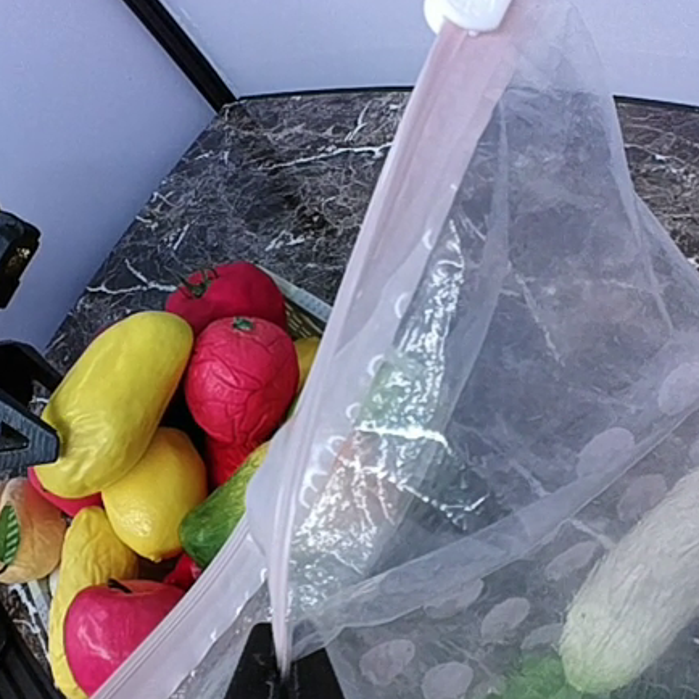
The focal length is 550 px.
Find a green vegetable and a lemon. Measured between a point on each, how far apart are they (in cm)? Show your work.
Green vegetable: pixel (210, 524), depth ≈ 25.6 cm
Lemon: pixel (148, 501), depth ≈ 29.0 cm
Offset in the image plane ≈ 3.8 cm
Depth offset = 29.0 − 25.6 = 3.4 cm
Distance = √(offset in the image plane² + depth offset²) = √(3.8² + 3.4²) = 5.1 cm
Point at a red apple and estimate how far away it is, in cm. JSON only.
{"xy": [110, 620], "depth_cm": 23.1}
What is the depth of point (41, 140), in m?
0.636
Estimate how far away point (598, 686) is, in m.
0.179
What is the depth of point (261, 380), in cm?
28.8
